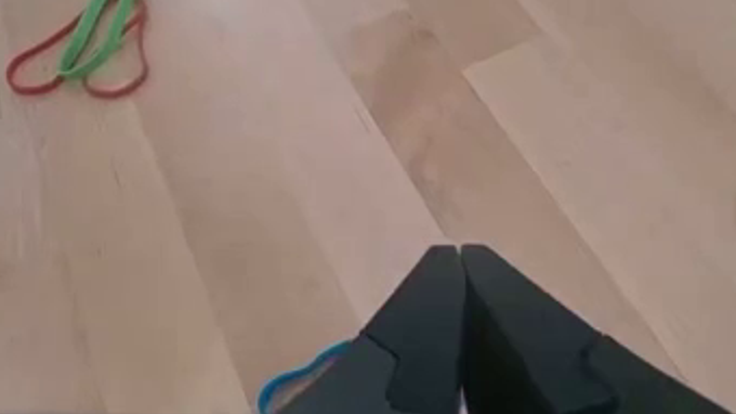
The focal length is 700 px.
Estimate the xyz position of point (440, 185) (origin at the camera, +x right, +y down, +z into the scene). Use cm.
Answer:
(3.0, -0.9, 28.9)

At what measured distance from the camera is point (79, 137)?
313 millimetres

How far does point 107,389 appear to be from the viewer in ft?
0.83

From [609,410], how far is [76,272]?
0.26 m

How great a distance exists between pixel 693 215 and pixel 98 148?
0.821 ft

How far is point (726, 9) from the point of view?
330mm

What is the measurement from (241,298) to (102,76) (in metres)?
0.14

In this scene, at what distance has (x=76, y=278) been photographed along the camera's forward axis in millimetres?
277

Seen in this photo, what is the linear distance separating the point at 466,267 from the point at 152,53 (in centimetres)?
27.6

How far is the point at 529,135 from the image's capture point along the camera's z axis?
0.979 feet

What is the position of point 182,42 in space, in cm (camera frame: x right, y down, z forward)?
(-9.0, -8.0, 34.0)

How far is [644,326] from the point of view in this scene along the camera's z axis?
25.3 cm

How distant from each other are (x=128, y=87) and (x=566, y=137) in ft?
0.65

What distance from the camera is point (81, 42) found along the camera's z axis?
34.1 cm

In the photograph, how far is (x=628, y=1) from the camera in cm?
33.6

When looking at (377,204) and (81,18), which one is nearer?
(377,204)

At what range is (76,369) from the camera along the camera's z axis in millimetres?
258

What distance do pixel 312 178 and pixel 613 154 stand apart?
0.13m

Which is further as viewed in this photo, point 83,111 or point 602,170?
point 83,111

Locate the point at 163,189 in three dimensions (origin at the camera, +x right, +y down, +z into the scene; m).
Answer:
(-0.085, -0.007, 0.296)

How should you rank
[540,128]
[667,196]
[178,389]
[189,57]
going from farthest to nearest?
[189,57]
[540,128]
[667,196]
[178,389]

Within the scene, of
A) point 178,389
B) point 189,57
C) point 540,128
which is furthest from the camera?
point 189,57

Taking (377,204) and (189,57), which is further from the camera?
(189,57)
